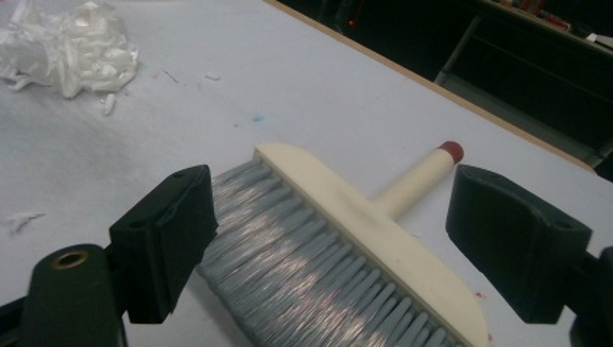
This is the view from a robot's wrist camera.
Measured point to point, the cream hand brush at (347, 239) and the point at (427, 292) are 5cm apart.
The point at (519, 155) is farther from the camera than the point at (62, 138) by 17cm.
Relative to the camera, the point at (427, 292) sits at a depth of 15cm.
The scene depth at the cream hand brush at (347, 239) is 17cm.
Comparing the point at (195, 187) and the point at (73, 90), the more distant object is the point at (73, 90).
The direct distance between the point at (73, 90) and the point at (234, 57) works out to 16cm.
The front-to-back separation from the point at (273, 239) back to the point at (234, 57) is 18cm.
